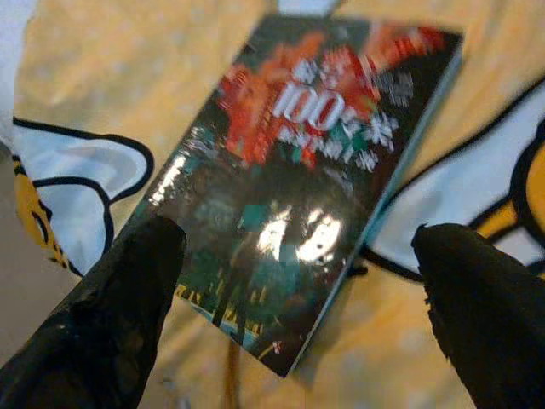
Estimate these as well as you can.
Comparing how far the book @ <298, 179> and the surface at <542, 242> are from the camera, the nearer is the surface at <542, 242>.
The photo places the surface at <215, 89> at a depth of 22.7 cm.
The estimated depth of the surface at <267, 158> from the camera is 19.3 cm.
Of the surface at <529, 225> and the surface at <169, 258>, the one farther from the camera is the surface at <529, 225>.
